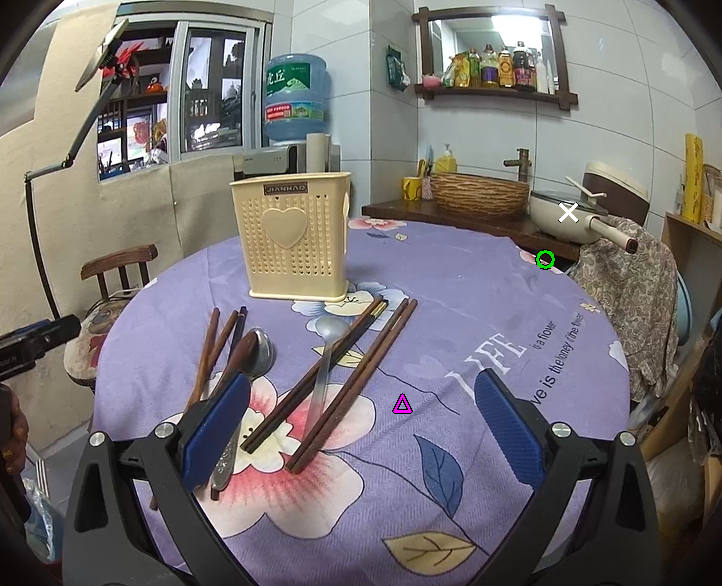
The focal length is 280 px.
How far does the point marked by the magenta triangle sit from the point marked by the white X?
74.9 cm
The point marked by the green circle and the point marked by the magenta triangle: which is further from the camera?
The point marked by the green circle
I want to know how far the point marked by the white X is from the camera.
59.7 cm
